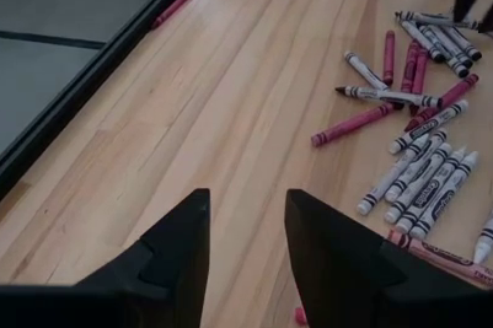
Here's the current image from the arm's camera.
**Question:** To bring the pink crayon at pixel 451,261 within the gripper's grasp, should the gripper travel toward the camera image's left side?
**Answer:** no

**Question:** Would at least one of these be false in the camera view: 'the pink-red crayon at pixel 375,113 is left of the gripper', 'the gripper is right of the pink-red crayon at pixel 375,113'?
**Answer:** yes

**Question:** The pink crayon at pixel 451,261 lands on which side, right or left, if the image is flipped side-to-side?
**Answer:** left

